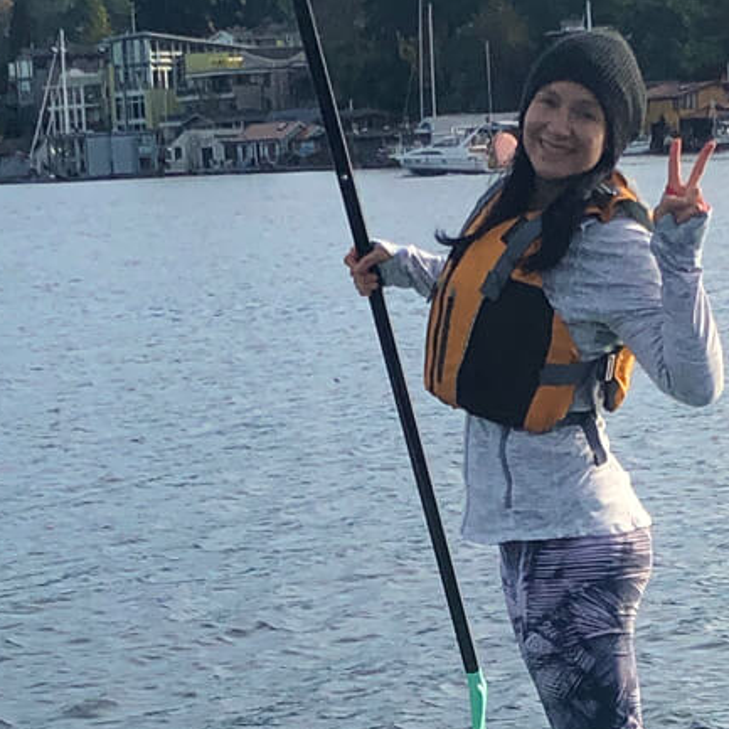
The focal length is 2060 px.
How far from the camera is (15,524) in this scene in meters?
19.0

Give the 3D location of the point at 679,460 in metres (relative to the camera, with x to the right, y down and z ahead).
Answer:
(3.25, 0.99, 21.27)

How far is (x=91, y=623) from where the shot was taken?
1466 centimetres

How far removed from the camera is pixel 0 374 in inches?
1314

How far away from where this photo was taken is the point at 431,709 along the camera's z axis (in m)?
12.0

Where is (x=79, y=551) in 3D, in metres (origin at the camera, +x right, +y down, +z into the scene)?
(-2.44, 1.60, 17.59)

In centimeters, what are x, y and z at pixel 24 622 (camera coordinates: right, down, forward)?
(-246, 186, 1481)

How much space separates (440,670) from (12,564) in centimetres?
538

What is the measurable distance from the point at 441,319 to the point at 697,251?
888mm

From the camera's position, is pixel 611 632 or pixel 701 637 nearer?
pixel 611 632

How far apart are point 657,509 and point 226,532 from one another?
3857 mm

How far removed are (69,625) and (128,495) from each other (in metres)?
5.98

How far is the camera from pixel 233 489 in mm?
20842

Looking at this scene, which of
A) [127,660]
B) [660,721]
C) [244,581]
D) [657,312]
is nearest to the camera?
[657,312]

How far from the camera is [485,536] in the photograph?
6.07 m

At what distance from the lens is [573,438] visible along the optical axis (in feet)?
19.7

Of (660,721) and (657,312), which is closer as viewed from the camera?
(657,312)

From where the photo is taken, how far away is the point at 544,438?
6005 mm

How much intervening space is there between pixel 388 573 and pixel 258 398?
42.6 feet

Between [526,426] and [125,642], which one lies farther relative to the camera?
[125,642]

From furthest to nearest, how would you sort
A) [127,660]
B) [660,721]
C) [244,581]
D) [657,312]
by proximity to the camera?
1. [244,581]
2. [127,660]
3. [660,721]
4. [657,312]

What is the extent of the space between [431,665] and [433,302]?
7215 mm

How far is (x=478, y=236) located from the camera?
6072 millimetres
